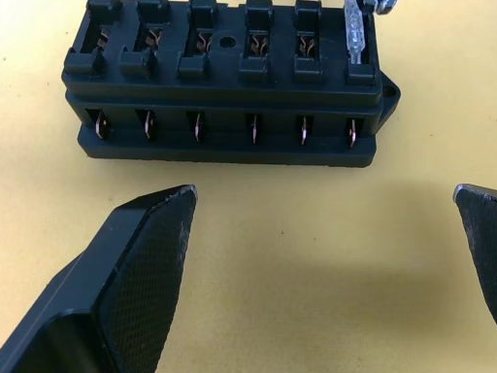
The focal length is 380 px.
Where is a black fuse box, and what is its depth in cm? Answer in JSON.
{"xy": [198, 80], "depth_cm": 10.3}
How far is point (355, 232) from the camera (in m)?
0.11
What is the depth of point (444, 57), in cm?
14.3
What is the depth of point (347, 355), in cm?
9.6
